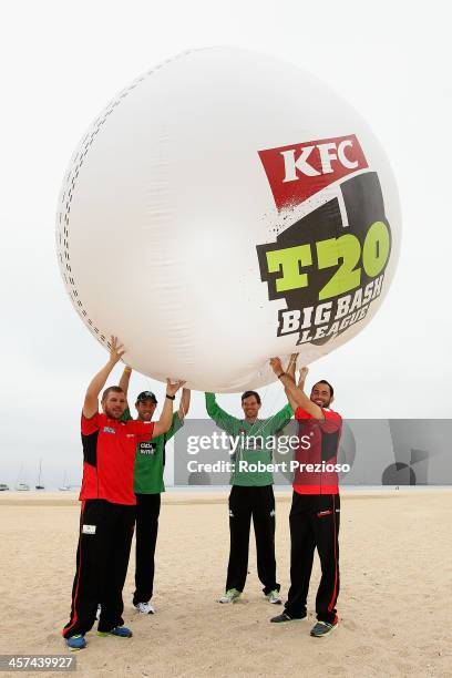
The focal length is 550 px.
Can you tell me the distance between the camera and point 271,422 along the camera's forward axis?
502 cm

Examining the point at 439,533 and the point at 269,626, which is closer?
the point at 269,626

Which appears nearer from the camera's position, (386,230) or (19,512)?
(386,230)

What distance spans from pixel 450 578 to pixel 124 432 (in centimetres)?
491

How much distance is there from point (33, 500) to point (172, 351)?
2641 centimetres

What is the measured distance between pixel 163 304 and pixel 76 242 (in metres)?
0.75

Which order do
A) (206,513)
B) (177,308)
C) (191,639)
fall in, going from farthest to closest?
(206,513) → (191,639) → (177,308)

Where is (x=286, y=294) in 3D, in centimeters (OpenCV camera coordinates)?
(36, -26, 324)

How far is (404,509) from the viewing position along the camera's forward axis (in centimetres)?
2033

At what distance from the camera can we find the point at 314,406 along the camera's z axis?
13.2 feet

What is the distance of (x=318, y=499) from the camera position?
4.04 m

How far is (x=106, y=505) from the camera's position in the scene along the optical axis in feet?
12.4

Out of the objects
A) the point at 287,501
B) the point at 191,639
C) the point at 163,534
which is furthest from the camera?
the point at 287,501

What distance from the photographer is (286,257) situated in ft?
10.4

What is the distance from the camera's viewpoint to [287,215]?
123 inches

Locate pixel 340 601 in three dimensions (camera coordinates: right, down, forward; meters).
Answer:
(1.12, 2.56, 5.37)

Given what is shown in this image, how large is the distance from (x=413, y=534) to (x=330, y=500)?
9126mm

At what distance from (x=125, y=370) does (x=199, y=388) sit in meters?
0.79

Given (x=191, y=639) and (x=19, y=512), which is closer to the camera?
(x=191, y=639)

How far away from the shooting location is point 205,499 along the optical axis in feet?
93.8

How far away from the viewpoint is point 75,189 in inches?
139

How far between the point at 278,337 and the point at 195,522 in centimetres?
1269

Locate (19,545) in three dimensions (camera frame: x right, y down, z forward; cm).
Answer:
(-375, 375, 1000)
